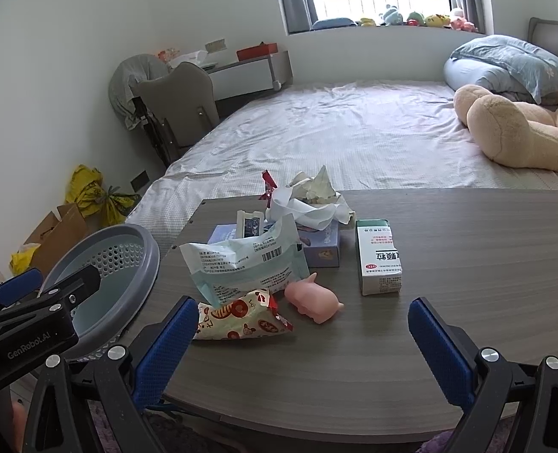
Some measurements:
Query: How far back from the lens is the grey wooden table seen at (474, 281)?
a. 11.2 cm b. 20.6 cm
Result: b
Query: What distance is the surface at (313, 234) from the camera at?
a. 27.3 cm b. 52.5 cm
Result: a
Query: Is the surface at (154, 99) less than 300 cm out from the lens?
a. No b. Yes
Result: b
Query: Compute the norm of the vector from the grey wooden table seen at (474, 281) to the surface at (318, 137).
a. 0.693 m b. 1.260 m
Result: a
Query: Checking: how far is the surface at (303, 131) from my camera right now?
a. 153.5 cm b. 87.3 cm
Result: b
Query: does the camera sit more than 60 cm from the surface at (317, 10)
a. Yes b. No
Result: a
